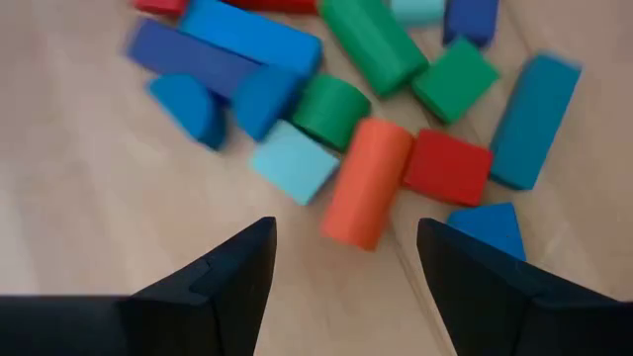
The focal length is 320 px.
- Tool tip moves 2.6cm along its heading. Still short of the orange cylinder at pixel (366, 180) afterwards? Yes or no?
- Yes.
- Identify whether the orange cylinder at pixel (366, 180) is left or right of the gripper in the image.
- Easy: right.
